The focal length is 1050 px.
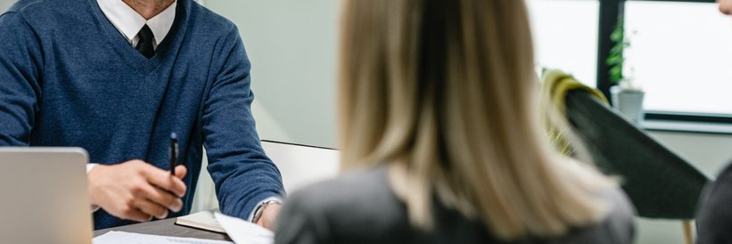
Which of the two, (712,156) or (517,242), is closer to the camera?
(517,242)

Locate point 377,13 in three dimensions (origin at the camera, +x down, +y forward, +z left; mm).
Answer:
(-90, 864, -10)

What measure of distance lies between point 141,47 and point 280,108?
2.29m

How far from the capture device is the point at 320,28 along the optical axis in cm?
428

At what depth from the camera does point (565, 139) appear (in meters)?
1.71

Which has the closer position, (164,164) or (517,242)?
(517,242)

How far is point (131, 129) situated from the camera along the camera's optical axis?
2057 millimetres

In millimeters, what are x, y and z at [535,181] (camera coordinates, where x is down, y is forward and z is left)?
(49, 869, -140)

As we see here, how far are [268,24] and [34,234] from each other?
10.3ft

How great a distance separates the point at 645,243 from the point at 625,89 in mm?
625

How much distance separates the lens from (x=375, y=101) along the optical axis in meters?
0.88

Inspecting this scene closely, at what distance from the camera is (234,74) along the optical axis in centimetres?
215

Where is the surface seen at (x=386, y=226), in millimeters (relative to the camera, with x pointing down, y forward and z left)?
(81, 814, -16)

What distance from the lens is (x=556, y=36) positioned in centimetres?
441

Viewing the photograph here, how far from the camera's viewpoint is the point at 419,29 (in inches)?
33.8

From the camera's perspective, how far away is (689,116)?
4328mm

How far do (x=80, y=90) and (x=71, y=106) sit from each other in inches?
1.4

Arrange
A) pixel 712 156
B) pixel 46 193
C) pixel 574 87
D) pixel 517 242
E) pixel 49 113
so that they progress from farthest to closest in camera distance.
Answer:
pixel 712 156
pixel 49 113
pixel 574 87
pixel 46 193
pixel 517 242

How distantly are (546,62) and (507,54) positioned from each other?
359 cm

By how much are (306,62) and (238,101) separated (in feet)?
7.40

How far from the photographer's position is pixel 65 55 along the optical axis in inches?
79.6

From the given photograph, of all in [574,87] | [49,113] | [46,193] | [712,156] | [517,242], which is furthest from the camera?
[712,156]

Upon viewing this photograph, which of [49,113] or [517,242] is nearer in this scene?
[517,242]
